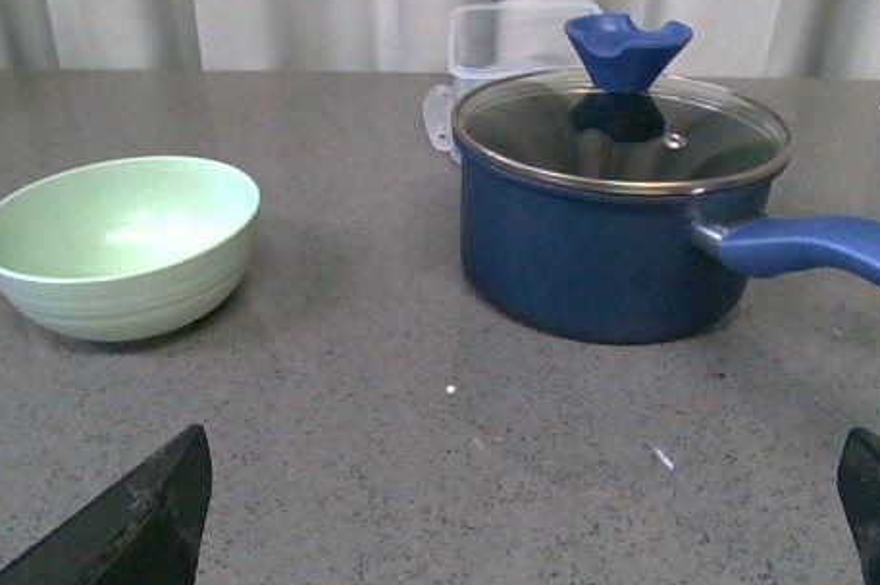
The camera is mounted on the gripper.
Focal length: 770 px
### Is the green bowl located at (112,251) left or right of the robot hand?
left

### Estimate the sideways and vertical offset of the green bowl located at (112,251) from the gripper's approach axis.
left: 19.7 centimeters, down: 13.5 centimeters

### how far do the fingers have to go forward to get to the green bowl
~30.4 centimeters

